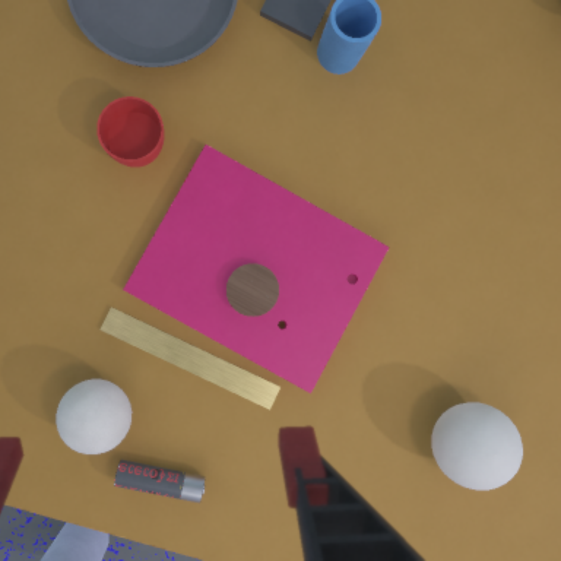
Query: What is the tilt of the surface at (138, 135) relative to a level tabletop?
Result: 0°
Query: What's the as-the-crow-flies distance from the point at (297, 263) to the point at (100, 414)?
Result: 195 millimeters
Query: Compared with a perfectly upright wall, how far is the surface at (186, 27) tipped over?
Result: 89°
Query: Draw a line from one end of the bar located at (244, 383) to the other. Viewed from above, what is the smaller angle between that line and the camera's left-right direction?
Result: 25°
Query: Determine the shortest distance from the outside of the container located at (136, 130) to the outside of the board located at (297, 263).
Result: 29 millimeters
